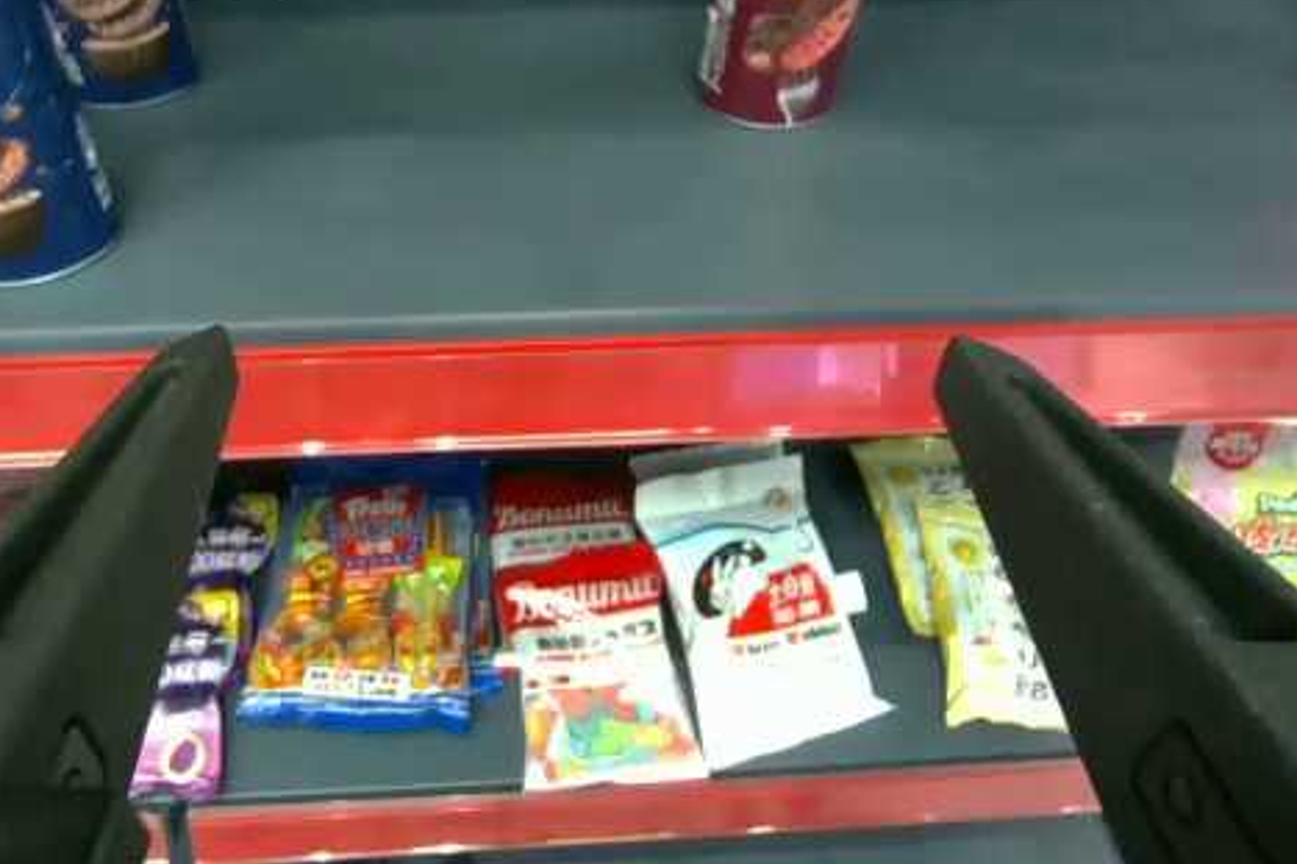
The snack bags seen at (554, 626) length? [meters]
0.170 meters
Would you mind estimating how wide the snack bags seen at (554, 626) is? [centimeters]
10.8 centimeters
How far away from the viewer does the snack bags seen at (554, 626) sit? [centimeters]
67.0 centimeters
